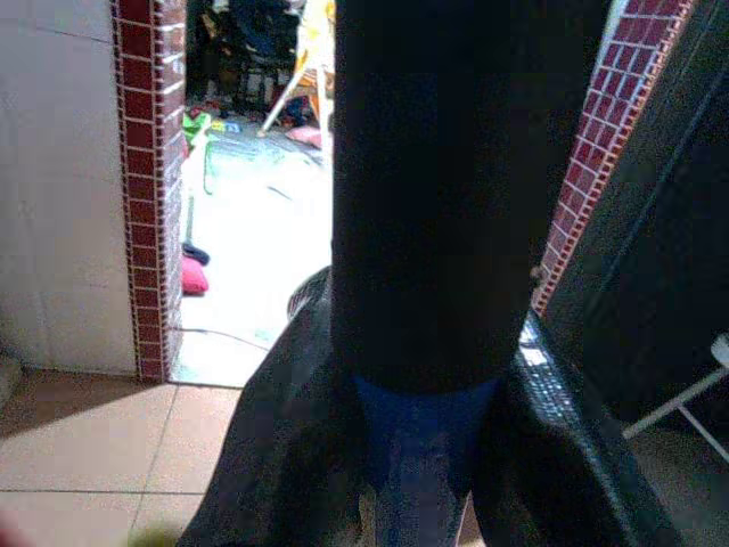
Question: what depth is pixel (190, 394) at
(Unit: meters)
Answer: ~1.110 m.

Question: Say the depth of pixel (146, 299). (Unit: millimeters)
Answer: ~996 mm.

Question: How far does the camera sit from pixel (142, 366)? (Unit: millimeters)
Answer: ~1095 mm.

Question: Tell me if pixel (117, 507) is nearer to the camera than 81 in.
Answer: Yes.

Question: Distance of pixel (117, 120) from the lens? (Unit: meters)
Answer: ~0.810 m.

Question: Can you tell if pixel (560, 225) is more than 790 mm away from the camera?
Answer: Yes.

